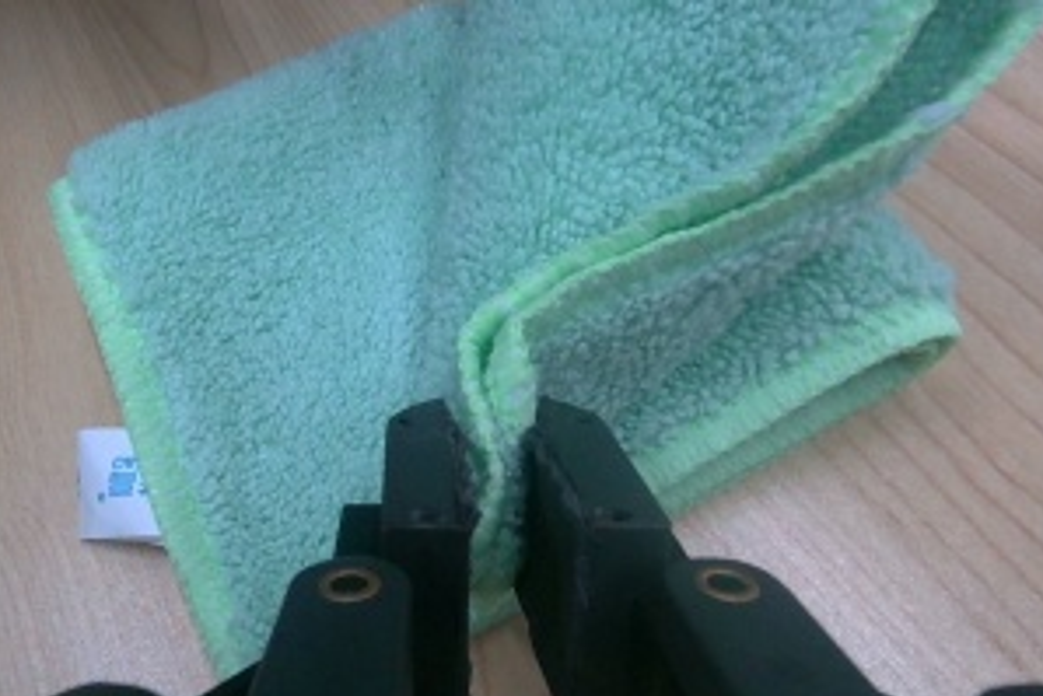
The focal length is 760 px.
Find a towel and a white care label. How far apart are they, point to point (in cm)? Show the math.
Towel: pixel (533, 201), depth ≈ 10.7 cm
White care label: pixel (117, 515), depth ≈ 13.6 cm
Difference in the image plane ≈ 8.5 cm
Depth difference = 13.6 − 10.7 = 2.9 cm
Straight-line distance = √(difference in the image plane² + depth difference²) = √(8.5² + 2.9²) = 9.0 cm
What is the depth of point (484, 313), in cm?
9.2
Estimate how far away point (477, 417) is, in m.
0.09
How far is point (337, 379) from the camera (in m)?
0.13
